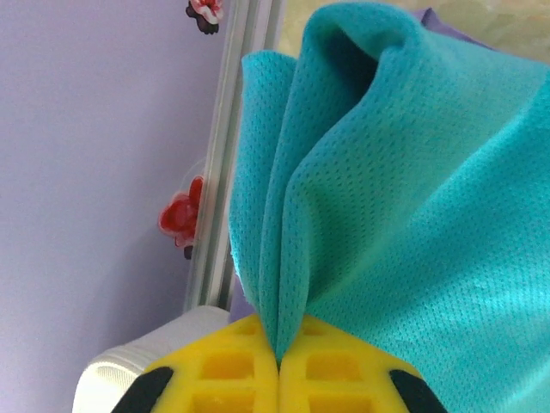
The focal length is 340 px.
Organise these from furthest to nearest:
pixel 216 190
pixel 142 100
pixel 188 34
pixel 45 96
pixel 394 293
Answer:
1. pixel 216 190
2. pixel 188 34
3. pixel 142 100
4. pixel 45 96
5. pixel 394 293

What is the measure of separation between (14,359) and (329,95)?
0.804 feet

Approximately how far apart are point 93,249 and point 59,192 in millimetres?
51

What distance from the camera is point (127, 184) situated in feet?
0.811

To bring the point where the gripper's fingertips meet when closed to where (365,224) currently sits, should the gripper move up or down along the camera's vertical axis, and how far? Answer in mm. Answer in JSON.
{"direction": "up", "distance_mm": 25}

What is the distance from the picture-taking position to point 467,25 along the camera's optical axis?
19.1cm

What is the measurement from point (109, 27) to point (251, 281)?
8.01 inches

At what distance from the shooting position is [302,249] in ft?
0.227

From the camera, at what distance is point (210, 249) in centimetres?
32.2

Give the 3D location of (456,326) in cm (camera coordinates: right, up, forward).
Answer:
(6.4, -4.2, 11.8)

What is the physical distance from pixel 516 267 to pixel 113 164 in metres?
0.233

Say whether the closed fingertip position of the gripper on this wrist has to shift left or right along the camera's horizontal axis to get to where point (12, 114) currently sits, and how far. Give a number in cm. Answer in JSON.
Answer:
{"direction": "left", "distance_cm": 13.5}

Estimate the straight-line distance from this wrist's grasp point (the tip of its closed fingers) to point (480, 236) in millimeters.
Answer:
78

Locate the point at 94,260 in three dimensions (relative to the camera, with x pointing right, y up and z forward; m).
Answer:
(-0.128, -0.038, 0.238)

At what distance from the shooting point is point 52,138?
0.627 feet

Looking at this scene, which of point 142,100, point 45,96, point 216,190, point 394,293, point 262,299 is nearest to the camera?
point 262,299

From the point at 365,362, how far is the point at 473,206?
0.261 feet

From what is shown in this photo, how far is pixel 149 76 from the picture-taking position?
24.0 cm

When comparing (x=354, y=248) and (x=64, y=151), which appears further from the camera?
(x=64, y=151)

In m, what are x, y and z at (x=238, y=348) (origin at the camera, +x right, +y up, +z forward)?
(-0.008, -0.030, 0.071)

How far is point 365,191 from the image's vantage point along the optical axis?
7.8cm

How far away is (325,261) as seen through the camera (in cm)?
8.8

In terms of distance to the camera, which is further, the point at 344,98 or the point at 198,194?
the point at 198,194

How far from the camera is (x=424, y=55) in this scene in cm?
6.6

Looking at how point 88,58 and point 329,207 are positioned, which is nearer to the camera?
point 329,207

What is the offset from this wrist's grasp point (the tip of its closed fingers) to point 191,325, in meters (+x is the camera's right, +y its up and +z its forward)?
(-0.061, -0.056, 0.146)
